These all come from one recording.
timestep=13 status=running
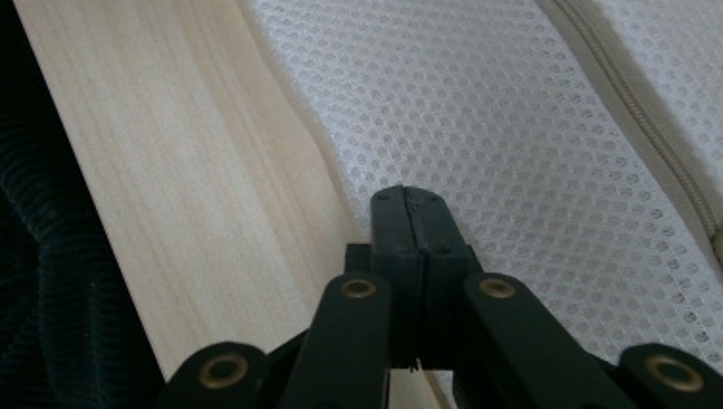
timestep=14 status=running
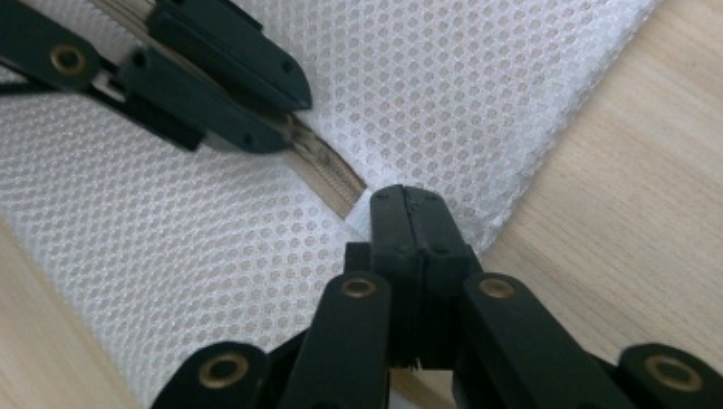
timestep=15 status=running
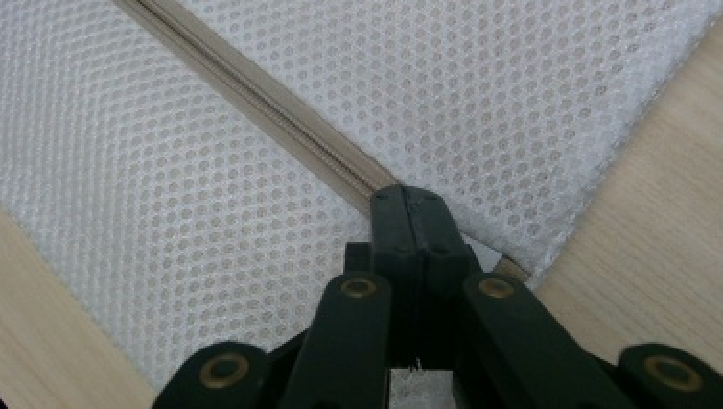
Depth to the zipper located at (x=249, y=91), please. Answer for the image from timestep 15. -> Around 12.8 centimeters
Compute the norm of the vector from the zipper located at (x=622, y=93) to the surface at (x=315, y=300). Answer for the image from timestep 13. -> Around 10.1 centimeters
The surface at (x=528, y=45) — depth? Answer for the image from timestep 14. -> Around 11.5 centimeters
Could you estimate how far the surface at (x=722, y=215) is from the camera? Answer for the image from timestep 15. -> Around 10.2 centimeters
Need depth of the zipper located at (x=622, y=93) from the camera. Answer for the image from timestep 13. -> Around 11.2 centimeters
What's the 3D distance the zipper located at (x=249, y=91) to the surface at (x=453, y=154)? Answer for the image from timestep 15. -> Around 6.5 centimeters
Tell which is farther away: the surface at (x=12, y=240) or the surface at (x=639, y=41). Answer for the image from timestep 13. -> The surface at (x=12, y=240)
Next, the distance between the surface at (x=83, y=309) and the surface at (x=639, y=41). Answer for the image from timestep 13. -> Around 18.3 centimeters
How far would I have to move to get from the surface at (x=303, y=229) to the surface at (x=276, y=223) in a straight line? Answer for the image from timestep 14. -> Around 1.1 centimeters
